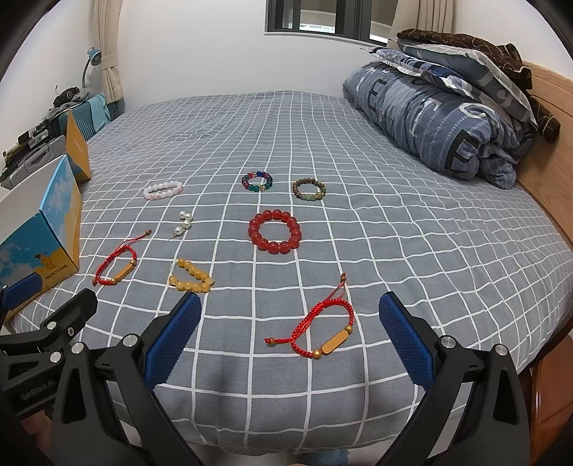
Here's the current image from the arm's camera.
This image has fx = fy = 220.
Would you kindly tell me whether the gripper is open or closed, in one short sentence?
The gripper is open.
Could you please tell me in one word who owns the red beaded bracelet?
Unknown
From the camera's viewpoint, is the surface at [119, 167] closer in than the surface at [144, 140]? Answer yes or no.
yes
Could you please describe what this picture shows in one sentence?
Several bracelets and a few small pearly white pieces are spread out on a bed with a grey checked cover, with folded bedding at the far right and black gripper parts in the foreground.
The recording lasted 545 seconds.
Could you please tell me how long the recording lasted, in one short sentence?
The recording lasted 545 seconds.
Find the depth of the checked bedspread located at [394, 233]. [cm] Round it. Just the number.
30
Say the depth of the folded quilt located at [429, 121]. [cm] Round it. Just the number.
46
Let me know whether the surface at [279, 328] is farther from the camera than 7.8 cm. Answer yes or no.
yes
